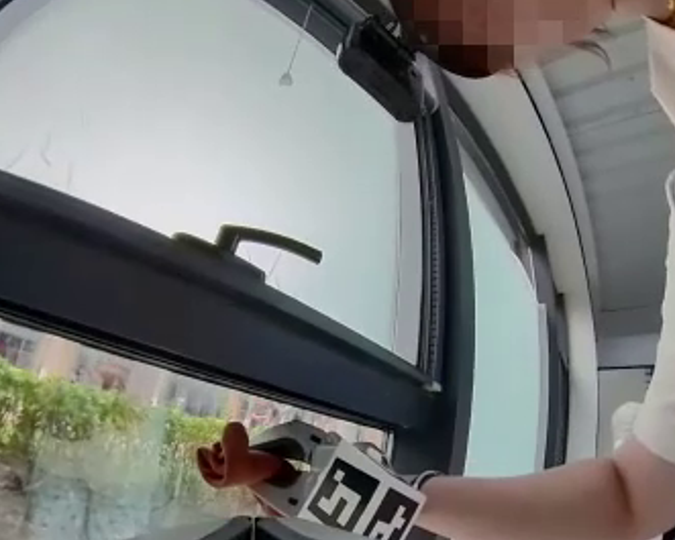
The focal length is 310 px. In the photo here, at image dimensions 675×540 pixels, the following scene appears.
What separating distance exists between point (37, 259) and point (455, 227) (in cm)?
72.1

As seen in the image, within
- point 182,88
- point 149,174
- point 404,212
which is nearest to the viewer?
point 149,174

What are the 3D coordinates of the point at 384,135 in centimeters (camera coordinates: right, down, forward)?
(12.9, -35.1, 83.9)

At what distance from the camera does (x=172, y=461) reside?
269mm

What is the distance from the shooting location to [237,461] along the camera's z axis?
9.65 inches

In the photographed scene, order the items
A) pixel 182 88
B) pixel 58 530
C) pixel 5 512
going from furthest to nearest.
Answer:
pixel 182 88, pixel 58 530, pixel 5 512

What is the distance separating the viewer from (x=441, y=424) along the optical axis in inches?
19.75

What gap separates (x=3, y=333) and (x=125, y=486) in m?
0.215

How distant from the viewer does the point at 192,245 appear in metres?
0.307

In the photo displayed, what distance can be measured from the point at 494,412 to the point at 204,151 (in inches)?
42.00

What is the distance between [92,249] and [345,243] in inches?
16.41

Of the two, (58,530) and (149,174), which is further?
(149,174)

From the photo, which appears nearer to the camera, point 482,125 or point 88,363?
point 88,363

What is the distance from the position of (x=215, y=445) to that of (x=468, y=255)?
627mm

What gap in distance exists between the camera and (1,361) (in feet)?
0.580

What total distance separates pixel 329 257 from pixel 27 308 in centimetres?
42.2

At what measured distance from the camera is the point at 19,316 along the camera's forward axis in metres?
0.187

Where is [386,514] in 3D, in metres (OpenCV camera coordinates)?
(0.047, 0.173, 0.184)

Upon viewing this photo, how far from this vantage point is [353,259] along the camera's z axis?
572mm

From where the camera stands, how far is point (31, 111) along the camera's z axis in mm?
247

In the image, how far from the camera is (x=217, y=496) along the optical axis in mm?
291

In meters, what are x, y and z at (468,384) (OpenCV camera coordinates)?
(0.251, 0.198, 0.551)
